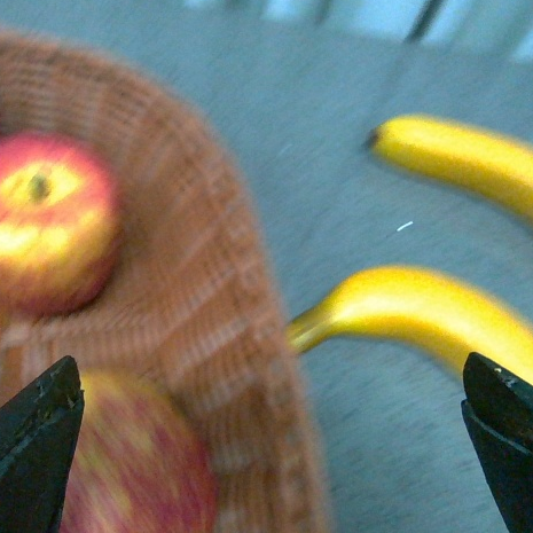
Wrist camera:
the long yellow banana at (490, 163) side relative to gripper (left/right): right
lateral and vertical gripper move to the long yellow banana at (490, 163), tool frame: right: 7.4 inches; down: 1.3 inches
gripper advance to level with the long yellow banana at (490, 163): 9.7 inches
